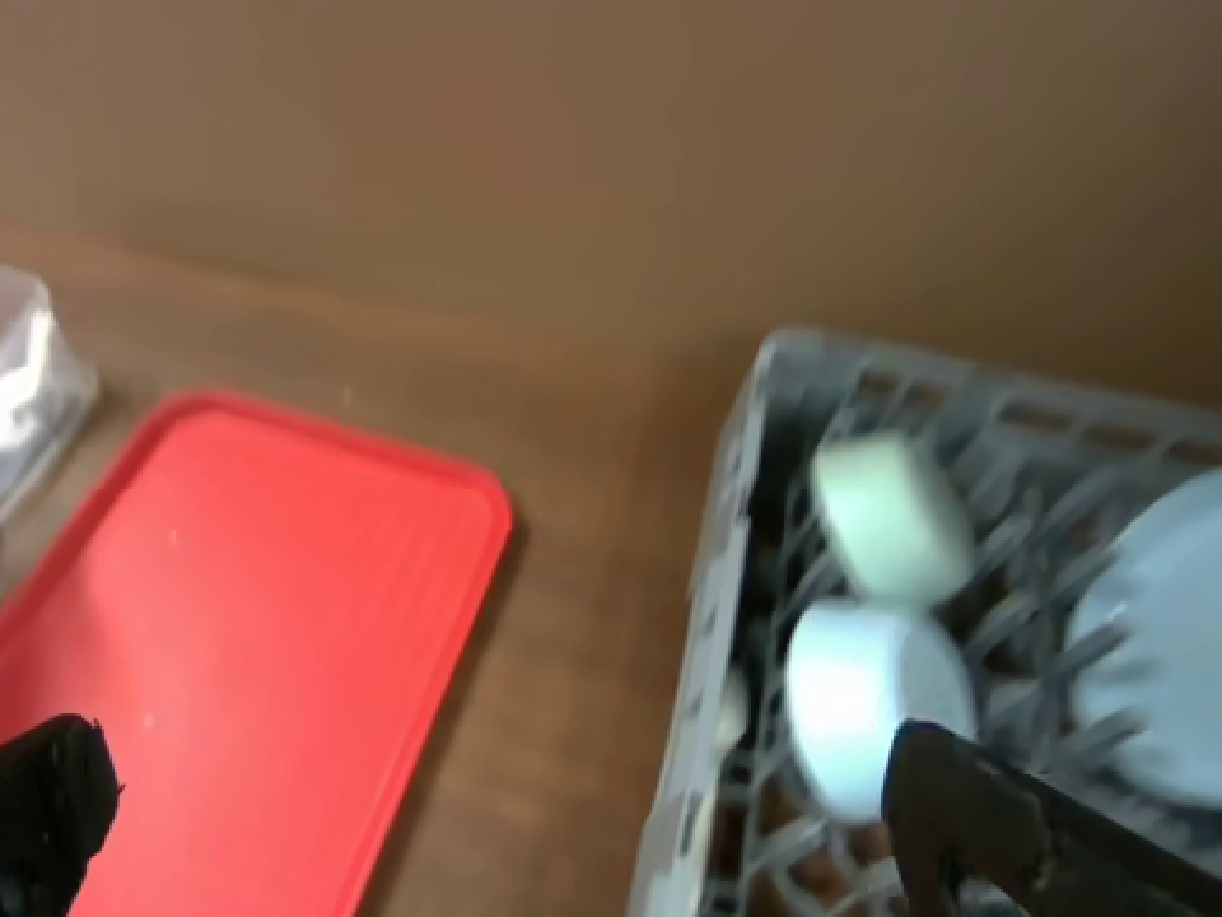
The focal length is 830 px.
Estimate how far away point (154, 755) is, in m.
0.50
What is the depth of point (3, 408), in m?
0.61
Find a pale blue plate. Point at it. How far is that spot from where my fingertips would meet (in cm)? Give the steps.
Where the fingertips would meet: at (491, 760), depth ≈ 9.5 cm
Pale blue plate: at (1215, 625), depth ≈ 45.9 cm
Ahead = object depth − fingertip depth = 45.9 − 9.5 = 36.4 cm
Right of the fingertips ≈ 40.6 cm
Down from the fingertips ≈ 6.0 cm
Total distance = √(ahead² + right² + down²) = √(36.4² + 40.6² + 6.0²) = 54.9 cm
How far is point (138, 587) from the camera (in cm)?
57.0
